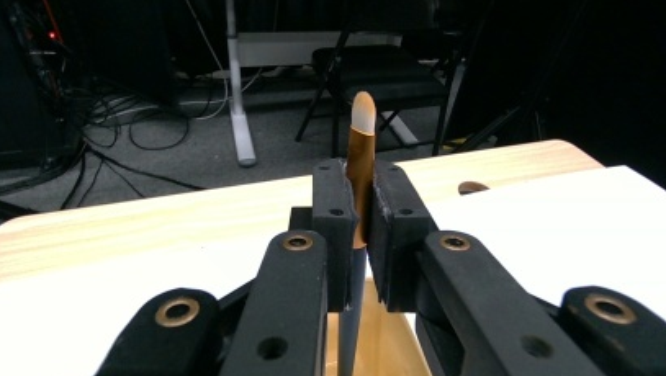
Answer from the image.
Give the depth of the thin stick near (359, 167) relative to the camera. -> 0.10 m
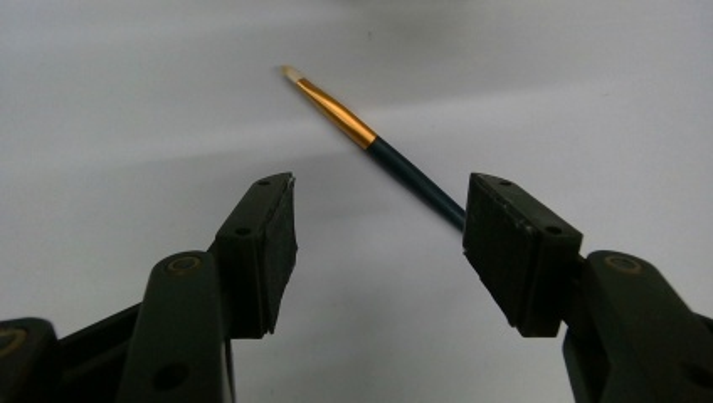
Give the depth of the paintbrush near (404, 167) relative to the camera. -> 0.14 m
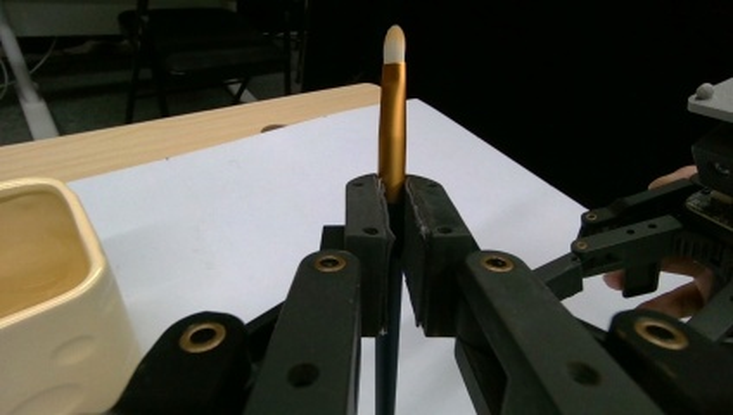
Give the depth of the point at (123, 172) relative to the camera. -> 0.35 m
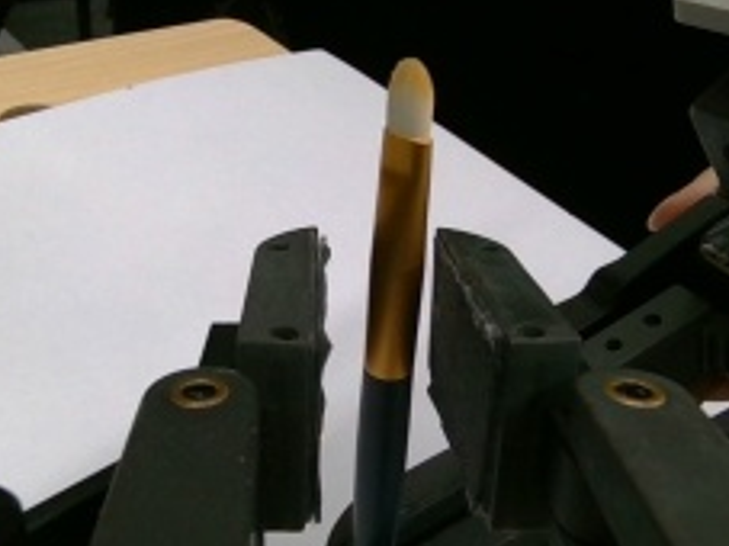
Give the depth of the point at (467, 438) relative to the camera. -> 0.09 m
